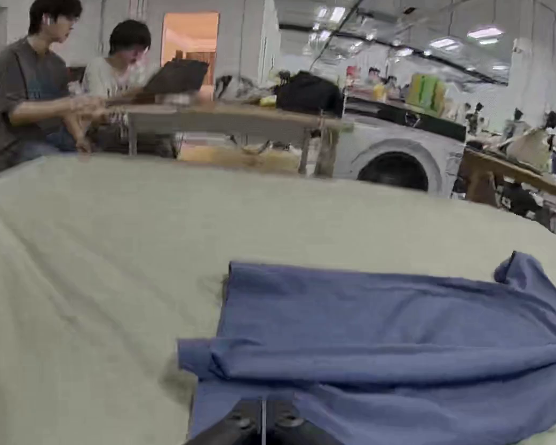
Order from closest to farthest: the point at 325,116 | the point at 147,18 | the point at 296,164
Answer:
the point at 325,116 < the point at 296,164 < the point at 147,18

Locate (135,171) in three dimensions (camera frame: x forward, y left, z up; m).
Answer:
(0.751, 0.376, 0.144)

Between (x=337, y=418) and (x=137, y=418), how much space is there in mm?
154

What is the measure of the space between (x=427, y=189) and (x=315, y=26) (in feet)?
24.11

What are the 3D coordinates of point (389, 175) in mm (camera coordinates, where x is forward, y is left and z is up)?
(1297, -493, 217)

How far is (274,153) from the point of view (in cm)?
166.9

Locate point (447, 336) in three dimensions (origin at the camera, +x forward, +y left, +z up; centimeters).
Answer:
(31.1, -20.6, -12.9)

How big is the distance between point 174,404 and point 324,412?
0.12 metres

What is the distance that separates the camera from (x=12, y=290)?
26.5 centimetres

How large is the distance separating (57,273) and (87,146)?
111.6 cm

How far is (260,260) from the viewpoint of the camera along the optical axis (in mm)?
412

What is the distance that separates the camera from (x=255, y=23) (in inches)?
202.20

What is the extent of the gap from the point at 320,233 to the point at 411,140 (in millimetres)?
908

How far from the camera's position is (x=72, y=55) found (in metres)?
4.04

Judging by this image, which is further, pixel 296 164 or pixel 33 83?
pixel 296 164

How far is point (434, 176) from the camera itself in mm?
1267

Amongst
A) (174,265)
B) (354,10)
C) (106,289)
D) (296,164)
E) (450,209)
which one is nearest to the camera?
(106,289)

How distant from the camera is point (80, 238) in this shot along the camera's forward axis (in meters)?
0.40

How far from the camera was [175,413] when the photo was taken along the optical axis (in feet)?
0.63

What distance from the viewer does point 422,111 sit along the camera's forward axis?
1.15 meters

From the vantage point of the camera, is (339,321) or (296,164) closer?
(339,321)

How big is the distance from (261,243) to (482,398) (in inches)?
14.15

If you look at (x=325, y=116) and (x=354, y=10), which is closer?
(x=325, y=116)
